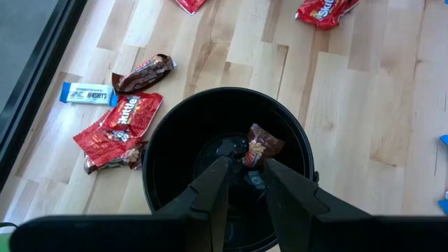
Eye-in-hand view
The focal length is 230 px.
To center the round black plastic cup at pixel [160, 168] on the gripper's axis, what sideways and vertical motion is required (cm)? Format: JSON Positive means left and down.
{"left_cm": 7.4, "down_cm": 5.8}
gripper to the small brown wrapped candy at pixel [260, 145]: go left or go right? Format: JSON
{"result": "right"}
What advance is still needed to bring the fingertips level with the round black plastic cup at pixel [160, 168] (cm)? Format: JSON
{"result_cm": 9.9}
